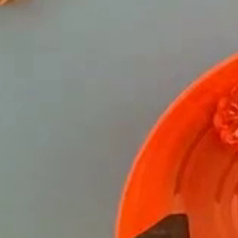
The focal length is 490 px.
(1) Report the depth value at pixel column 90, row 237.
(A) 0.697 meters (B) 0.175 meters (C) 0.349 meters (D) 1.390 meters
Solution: B
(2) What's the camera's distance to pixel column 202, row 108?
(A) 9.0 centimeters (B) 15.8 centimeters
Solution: B
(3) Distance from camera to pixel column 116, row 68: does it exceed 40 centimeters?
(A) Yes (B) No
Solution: B
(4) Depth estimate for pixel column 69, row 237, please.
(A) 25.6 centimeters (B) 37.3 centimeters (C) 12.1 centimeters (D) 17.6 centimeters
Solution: D
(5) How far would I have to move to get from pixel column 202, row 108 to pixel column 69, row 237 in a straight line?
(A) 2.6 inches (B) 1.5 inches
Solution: A
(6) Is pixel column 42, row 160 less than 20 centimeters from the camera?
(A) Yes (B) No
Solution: A
